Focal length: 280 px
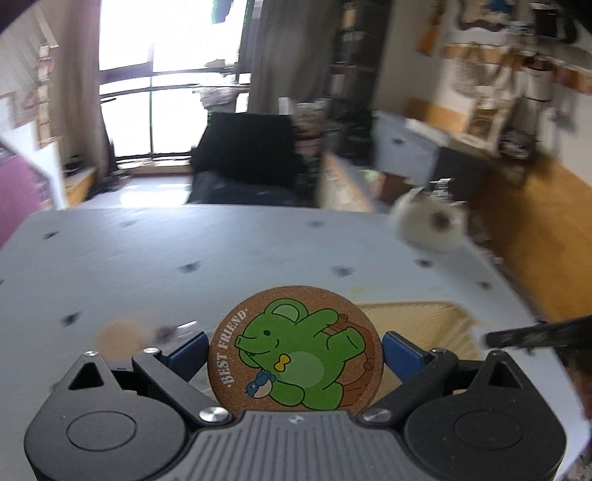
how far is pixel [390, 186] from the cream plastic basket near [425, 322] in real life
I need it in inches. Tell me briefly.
Roughly 40.6 inches.
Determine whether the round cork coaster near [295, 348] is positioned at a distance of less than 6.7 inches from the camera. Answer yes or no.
yes
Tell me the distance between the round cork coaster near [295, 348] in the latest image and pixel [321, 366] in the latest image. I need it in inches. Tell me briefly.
Looks like 0.6 inches.
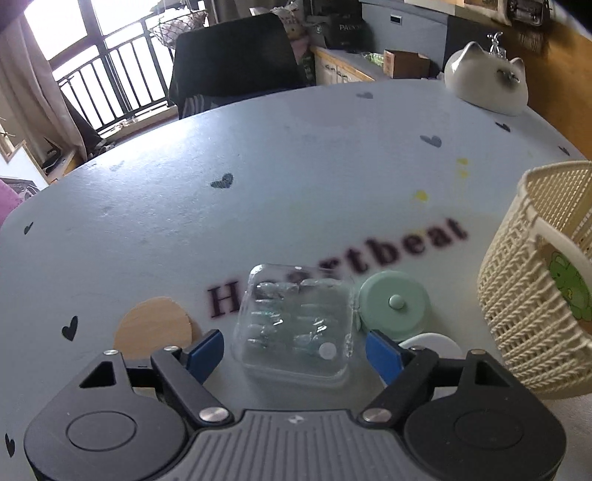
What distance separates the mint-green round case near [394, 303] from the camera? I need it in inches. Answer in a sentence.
I'd say 6.5 inches.
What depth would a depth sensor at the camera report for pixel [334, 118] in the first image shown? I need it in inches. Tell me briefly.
Approximately 69.2 inches.
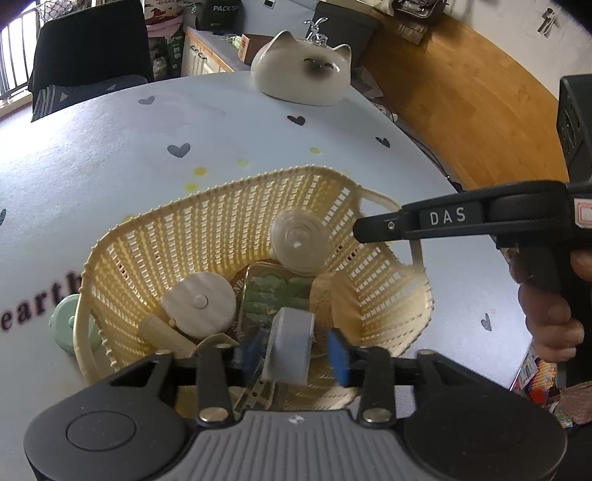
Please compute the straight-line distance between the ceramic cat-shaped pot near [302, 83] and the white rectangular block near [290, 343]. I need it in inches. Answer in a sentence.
The distance is about 16.0 inches.
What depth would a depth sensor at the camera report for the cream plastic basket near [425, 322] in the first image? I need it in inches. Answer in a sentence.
That's 11.9 inches.
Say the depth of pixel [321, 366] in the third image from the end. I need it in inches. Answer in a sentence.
That's 4.7 inches.
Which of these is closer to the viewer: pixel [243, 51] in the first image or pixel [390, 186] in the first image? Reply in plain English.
Pixel [390, 186] in the first image, by the look of it.
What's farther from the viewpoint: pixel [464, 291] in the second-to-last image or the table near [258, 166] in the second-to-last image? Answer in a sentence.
That would be the table near [258, 166] in the second-to-last image.
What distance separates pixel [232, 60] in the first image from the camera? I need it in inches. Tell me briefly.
Looks like 75.0 inches.
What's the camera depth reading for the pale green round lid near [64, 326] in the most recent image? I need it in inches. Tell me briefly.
Depth: 6.2 inches.
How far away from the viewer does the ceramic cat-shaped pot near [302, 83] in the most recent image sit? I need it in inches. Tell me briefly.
Depth: 14.6 inches.
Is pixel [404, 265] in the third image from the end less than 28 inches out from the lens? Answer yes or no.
yes
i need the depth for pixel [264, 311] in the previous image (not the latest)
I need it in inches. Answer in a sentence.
That's 7.2 inches.
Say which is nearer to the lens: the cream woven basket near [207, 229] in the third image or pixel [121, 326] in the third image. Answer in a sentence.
Pixel [121, 326] in the third image is in front.
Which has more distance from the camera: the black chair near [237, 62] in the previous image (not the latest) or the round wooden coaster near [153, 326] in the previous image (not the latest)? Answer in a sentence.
The black chair is further.
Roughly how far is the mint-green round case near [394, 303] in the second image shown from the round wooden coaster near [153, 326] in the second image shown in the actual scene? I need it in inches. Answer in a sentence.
That's roughly 6.3 inches.
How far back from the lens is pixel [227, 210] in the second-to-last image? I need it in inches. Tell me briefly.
Estimated at 9.5 inches.
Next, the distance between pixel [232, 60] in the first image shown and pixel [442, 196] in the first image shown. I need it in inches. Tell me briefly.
approx 93.2 inches
